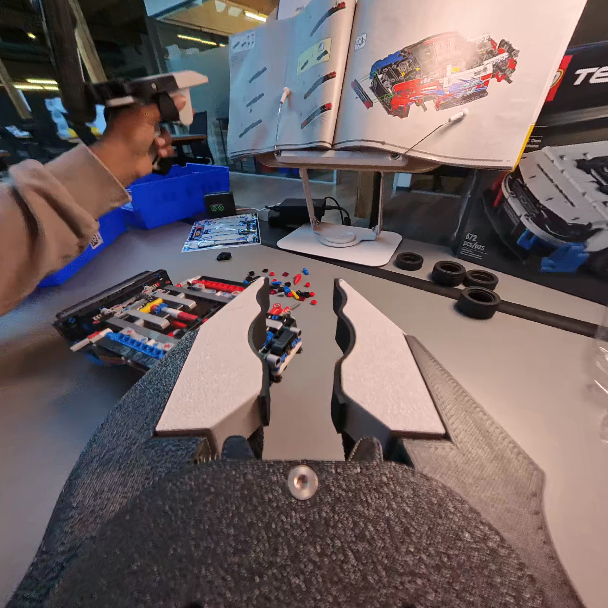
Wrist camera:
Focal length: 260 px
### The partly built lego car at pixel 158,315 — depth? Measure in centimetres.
Around 24.3 centimetres.

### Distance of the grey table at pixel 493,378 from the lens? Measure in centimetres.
Around 24.6 centimetres.

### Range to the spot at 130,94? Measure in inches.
Around 12.9 inches.

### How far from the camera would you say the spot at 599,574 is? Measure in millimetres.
Around 141 millimetres.

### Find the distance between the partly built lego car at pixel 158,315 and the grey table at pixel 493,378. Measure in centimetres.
Around 32.7 centimetres.

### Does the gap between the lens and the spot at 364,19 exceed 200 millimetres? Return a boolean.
True

